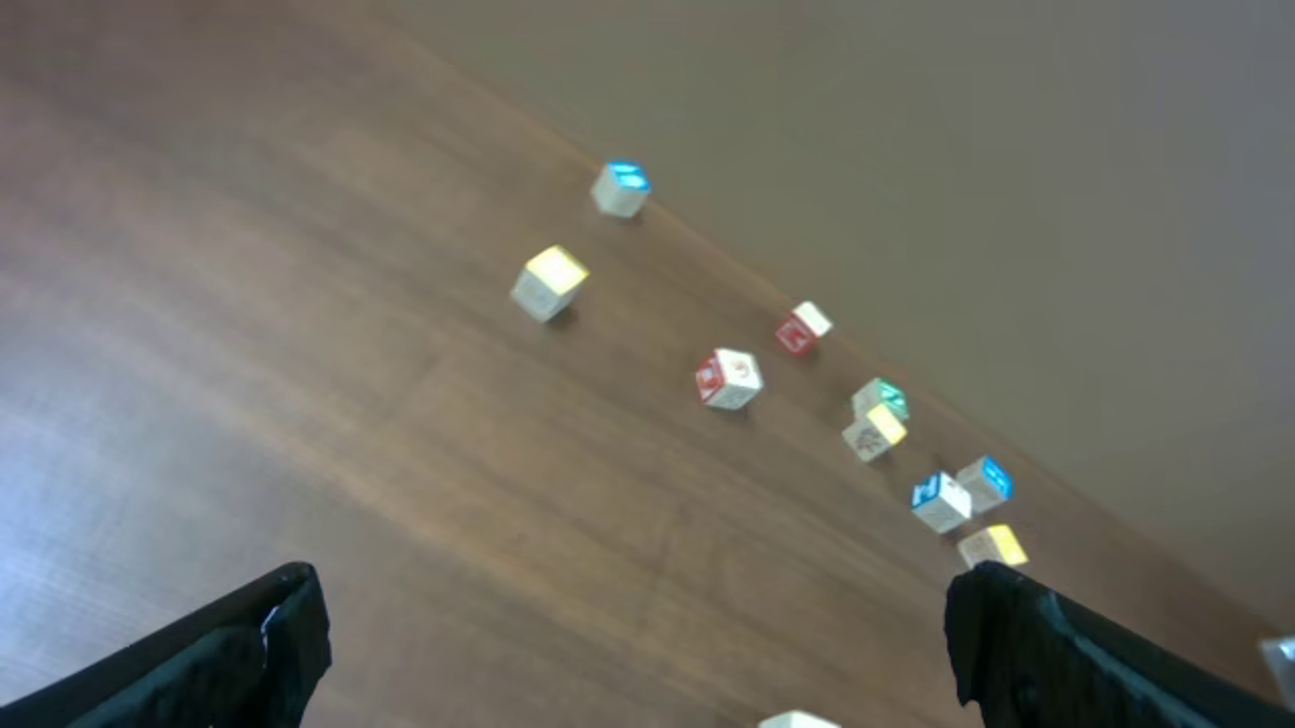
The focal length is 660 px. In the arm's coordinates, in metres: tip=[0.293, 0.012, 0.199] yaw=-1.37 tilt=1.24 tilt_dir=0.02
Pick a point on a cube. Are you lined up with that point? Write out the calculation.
Cube: pixel (551, 280)
Where the gripper would land if lowered straight down: below the picture
Gap right in the picture ≈ 0.029 m
Gap up in the picture ≈ 0.277 m
Picture right, in the arm's axes = (cos(yaw), sin(yaw)) = (cos(-1.37), sin(-1.37)) = (0.199, -0.980)
Picture up, in the arm's axes = (-sin(yaw), cos(yaw)) = (0.980, 0.199)
Move = gap right × picture right + gap up × picture up = 0.029 × (0.199, -0.980) + 0.277 × (0.980, 0.199) = (0.277, 0.027) m
New position = tip + move = (0.293, 0.012) + (0.277, 0.027) = (0.570, 0.039) m
Distance to move = √(0.277² + 0.027²) = 0.278 m
Lined up (within 0.02 m)? 0.278 ≥ 0.02, so no
